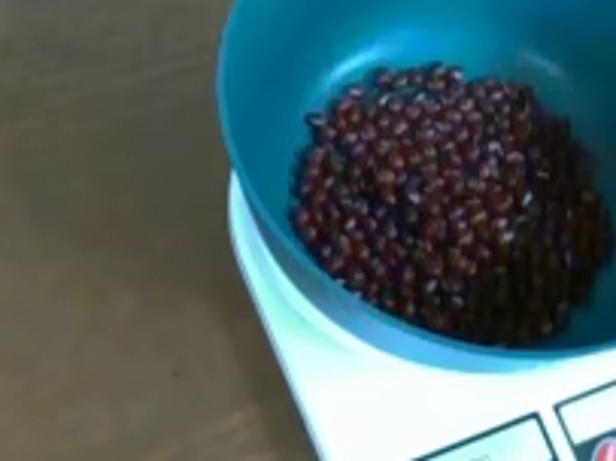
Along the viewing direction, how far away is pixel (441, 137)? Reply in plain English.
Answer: Somewhere near 35.8 cm.
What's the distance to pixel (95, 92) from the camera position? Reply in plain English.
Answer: 40.6 cm from the camera.
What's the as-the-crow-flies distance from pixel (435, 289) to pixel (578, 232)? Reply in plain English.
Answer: My estimate is 5.8 cm.
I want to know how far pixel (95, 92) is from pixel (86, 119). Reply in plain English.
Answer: Roughly 1.3 cm in a straight line.
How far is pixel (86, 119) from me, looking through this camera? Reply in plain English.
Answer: 39.9 cm from the camera.
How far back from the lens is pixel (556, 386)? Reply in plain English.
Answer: Roughly 34.3 cm from the viewpoint.
